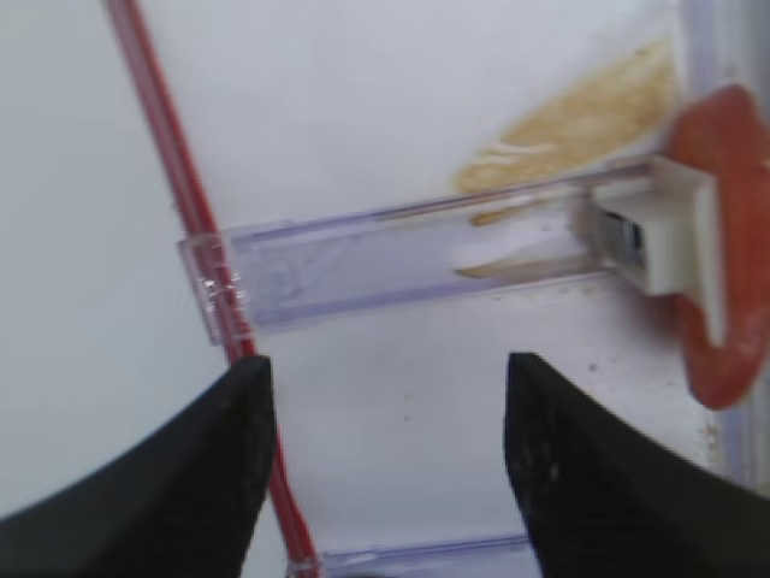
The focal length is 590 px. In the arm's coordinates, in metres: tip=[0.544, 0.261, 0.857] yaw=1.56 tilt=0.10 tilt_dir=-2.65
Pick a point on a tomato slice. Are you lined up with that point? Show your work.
Tomato slice: pixel (720, 139)
Going straight down, the gripper lands at: (398, 272)
Offset right in the image ≈ 0.079 m
Offset up in the image ≈ 0.048 m
Image right, in the arm's axes = (cos(yaw), sin(yaw)) = (cos(1.56), sin(1.56)) = (0.011, 1.000)
Image up, in the arm's axes = (-sin(yaw), cos(yaw)) = (-1.000, 0.011)
Move = offset right × image right + offset up × image up = 0.079 × (0.011, 1.000) + 0.048 × (-1.000, 0.011) = (-0.047, 0.080) m
New position = tip + move = (0.544, 0.261) + (-0.047, 0.080) = (0.497, 0.341) m
Length of the move = √((-0.047)² + 0.080²) = 0.093 m
Lined up (within 0.02 m)? 0.093 ≥ 0.02, so no
